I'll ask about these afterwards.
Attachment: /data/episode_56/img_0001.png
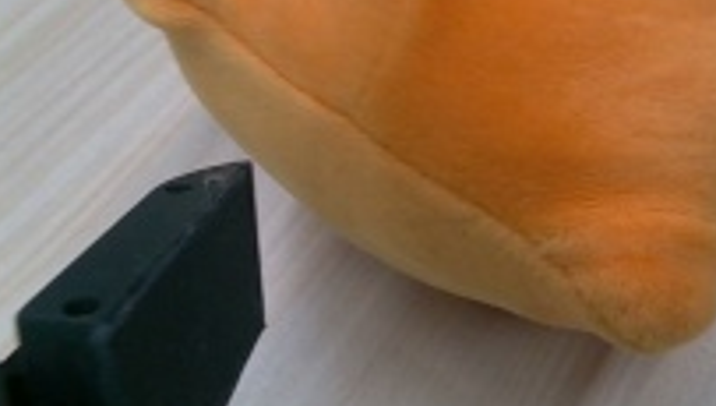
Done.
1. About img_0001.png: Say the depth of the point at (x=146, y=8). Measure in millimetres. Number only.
131
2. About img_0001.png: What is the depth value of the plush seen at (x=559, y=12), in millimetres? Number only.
99
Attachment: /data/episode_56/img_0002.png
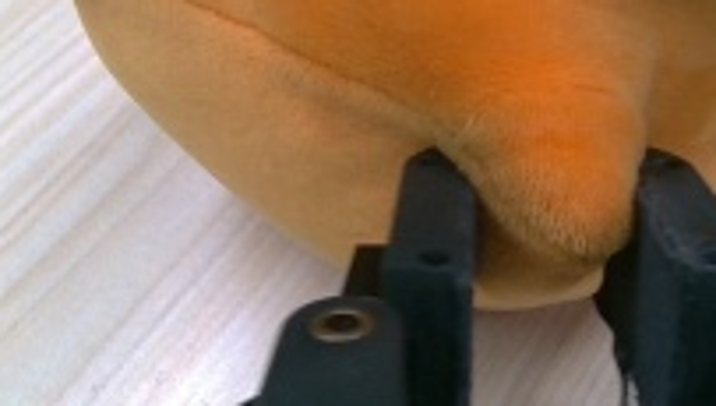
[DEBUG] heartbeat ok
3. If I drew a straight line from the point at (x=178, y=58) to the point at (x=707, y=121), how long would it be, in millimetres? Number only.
73
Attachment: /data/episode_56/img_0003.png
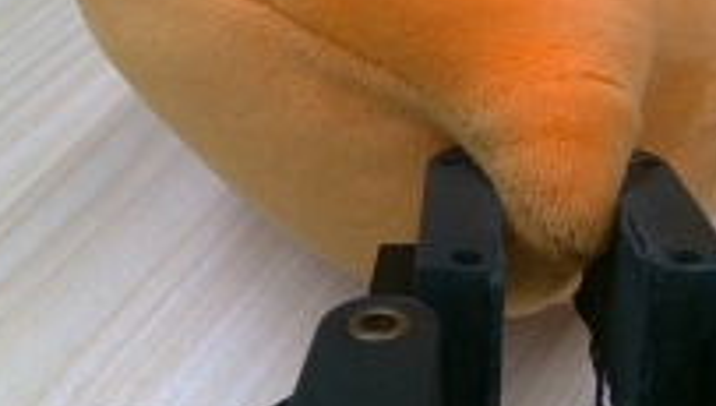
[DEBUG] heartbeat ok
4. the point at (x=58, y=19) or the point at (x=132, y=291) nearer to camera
point at (x=132, y=291)
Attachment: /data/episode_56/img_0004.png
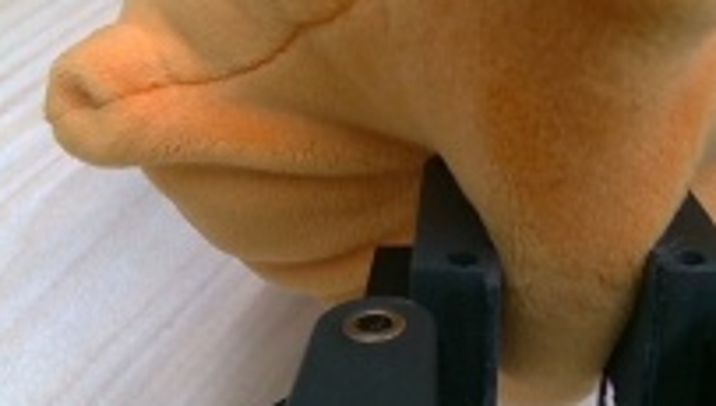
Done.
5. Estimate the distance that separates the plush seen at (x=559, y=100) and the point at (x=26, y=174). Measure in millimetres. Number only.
169
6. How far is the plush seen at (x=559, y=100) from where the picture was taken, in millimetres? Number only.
73
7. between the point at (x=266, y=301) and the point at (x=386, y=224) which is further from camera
point at (x=266, y=301)
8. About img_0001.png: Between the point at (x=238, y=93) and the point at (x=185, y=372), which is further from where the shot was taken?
point at (x=238, y=93)
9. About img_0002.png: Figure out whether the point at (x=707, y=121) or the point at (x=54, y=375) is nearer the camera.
point at (x=707, y=121)
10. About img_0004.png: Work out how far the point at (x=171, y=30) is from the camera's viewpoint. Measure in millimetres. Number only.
96
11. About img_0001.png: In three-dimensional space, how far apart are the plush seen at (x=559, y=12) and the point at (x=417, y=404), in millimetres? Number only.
92
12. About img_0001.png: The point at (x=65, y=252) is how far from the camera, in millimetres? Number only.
198
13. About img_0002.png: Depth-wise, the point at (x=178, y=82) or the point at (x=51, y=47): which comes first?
point at (x=178, y=82)
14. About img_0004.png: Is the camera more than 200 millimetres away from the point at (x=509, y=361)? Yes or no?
No
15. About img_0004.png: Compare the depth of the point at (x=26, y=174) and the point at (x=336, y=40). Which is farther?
point at (x=26, y=174)
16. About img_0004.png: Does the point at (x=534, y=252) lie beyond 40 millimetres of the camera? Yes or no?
Yes
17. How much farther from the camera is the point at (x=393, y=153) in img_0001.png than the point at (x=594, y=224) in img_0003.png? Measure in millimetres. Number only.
25
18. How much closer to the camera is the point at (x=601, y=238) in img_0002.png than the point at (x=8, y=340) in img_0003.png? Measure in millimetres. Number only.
89
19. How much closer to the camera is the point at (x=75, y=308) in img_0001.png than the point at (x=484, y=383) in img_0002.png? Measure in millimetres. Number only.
74
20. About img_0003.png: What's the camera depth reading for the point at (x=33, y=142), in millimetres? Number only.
206
